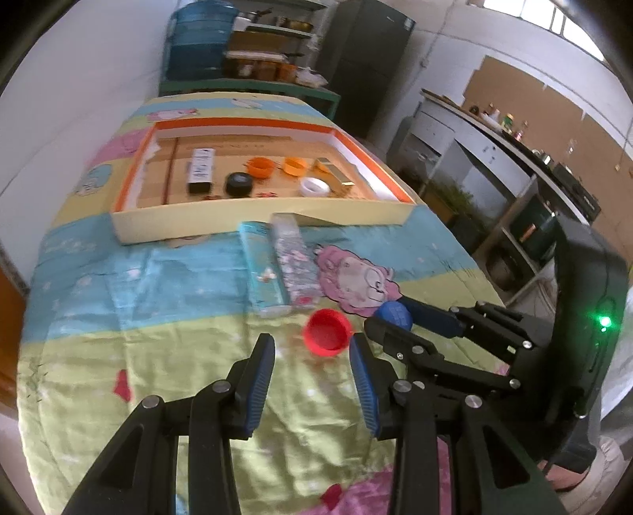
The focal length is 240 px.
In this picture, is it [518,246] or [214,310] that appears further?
[518,246]

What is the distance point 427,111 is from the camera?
1.097 m

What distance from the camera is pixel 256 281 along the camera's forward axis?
15.8cm

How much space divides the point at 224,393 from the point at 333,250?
0.158 metres

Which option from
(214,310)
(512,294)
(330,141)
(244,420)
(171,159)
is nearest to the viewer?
(244,420)

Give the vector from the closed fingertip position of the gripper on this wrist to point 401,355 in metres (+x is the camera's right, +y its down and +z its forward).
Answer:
(0.053, 0.012, 0.004)

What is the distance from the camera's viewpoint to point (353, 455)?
0.365ft

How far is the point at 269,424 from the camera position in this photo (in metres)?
0.114

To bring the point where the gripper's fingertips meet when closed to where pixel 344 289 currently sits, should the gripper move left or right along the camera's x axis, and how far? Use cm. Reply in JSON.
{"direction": "right", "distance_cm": 2.4}

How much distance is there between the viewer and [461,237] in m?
1.143

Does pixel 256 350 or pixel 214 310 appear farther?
pixel 214 310

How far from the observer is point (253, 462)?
0.098m

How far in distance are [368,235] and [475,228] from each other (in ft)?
3.770

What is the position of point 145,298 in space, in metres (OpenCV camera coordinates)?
(-0.112, 0.014, 0.133)

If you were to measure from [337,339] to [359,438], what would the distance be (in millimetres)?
65

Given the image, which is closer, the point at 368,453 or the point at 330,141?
the point at 368,453

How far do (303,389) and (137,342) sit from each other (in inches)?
4.16

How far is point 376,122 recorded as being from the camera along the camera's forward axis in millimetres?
2017

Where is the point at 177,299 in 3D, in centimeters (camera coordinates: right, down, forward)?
(-8.9, 1.5, 14.2)

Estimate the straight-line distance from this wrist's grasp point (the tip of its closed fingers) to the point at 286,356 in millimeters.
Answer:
24

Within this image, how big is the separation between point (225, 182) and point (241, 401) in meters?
0.210

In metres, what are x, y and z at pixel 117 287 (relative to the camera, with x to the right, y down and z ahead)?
(-0.137, 0.007, 0.129)

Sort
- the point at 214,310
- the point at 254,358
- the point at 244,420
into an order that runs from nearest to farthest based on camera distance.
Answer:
the point at 244,420
the point at 254,358
the point at 214,310

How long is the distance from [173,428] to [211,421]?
2.0 centimetres

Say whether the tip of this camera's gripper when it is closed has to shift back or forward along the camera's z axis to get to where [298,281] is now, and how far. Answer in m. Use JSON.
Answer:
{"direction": "forward", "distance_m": 0.028}

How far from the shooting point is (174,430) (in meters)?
0.061

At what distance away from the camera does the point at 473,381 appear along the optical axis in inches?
3.67
